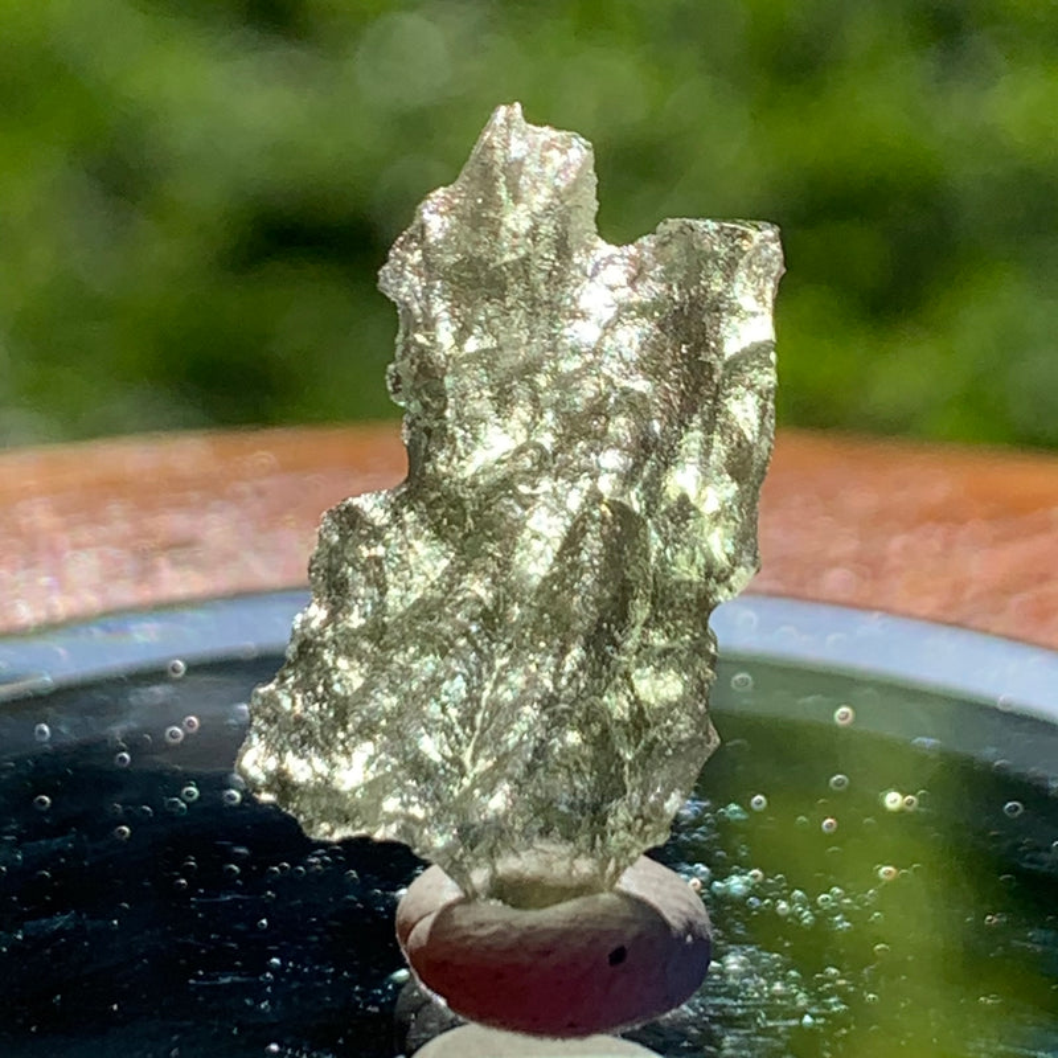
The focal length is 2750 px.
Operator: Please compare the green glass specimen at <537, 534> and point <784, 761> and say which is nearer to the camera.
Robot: green glass specimen at <537, 534>
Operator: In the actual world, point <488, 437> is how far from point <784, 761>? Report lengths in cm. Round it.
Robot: 3
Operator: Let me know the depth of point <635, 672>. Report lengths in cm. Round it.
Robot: 7
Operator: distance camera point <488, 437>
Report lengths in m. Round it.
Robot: 0.08
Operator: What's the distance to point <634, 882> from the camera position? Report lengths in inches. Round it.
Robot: 3
